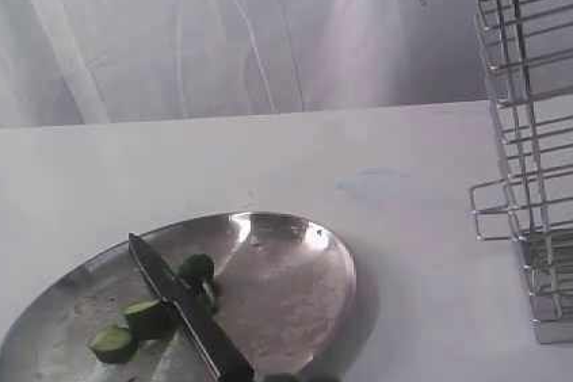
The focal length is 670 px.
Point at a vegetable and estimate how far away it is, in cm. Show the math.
Position in the image: (115, 346)
Edge pixels: (98, 358), (130, 331)
Apparent size = √((130 - 98)² + (358 - 331)²) = 42 px
Actual size ≈ 2.8 cm
Depth = focal length × actual size / apparent size = 670 × 2.8 / 42 = 44.7 cm
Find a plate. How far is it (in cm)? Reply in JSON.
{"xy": [283, 268], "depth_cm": 52.5}
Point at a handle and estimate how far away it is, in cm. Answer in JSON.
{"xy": [229, 366], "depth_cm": 40.4}
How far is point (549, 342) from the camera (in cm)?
40.3
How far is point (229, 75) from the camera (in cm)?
89.2
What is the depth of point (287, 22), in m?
0.81
